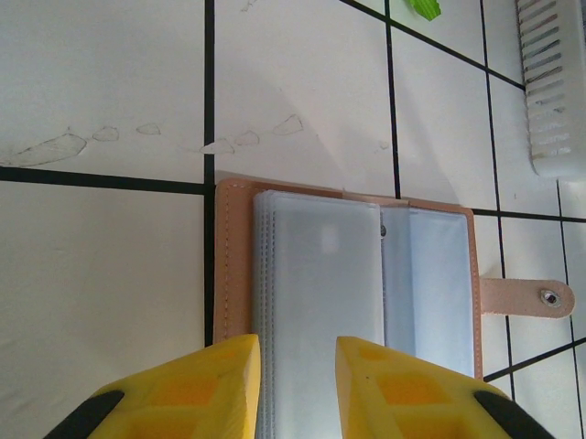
distance camera to pixel (486,404) - 0.060 meters
the white tiled tabletop @ (102,275) camera depth - 0.107 meters
measured depth of the card holder @ (339,265) - 0.142 meters
pixel (170,139) depth from viewpoint - 0.122 meters
depth of pixel (142,268) - 0.113 meters
pixel (15,241) minus pixel (439,388) depth - 0.030 meters
pixel (248,353) depth (from camera) - 0.079 meters
viewer distance to pixel (162,320) - 0.115 meters
